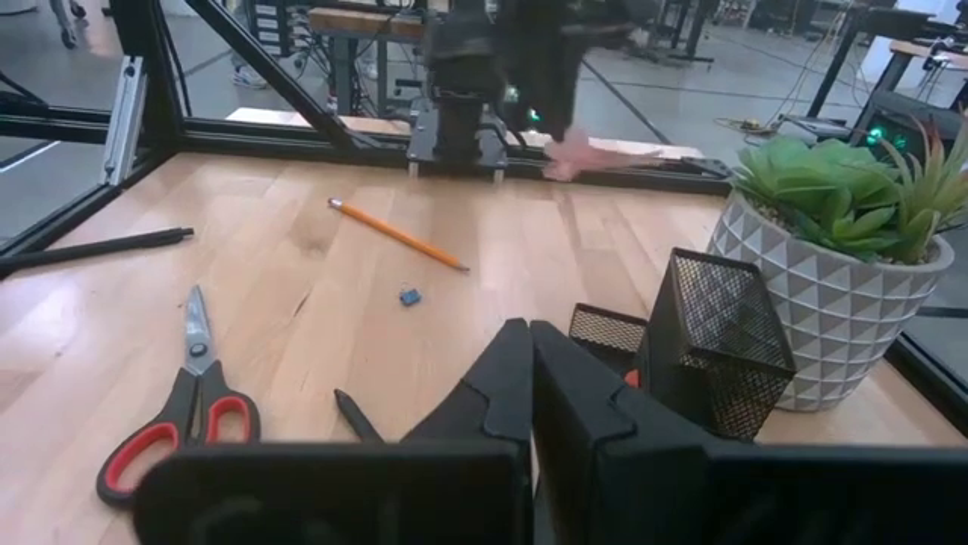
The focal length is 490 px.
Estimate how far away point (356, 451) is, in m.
0.034
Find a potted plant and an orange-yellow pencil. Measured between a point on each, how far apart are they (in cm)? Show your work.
Potted plant: at (835, 217), depth ≈ 29.5 cm
Orange-yellow pencil: at (354, 212), depth ≈ 50.9 cm
Gap across the image ≈ 34.7 cm
Depth gap = 50.9 − 29.5 = 21.4 cm
Total distance = √(gap across the image² + depth gap²) = √(34.7² + 21.4²) = 40.8 cm
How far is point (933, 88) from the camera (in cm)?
318.9
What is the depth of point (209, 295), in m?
0.382
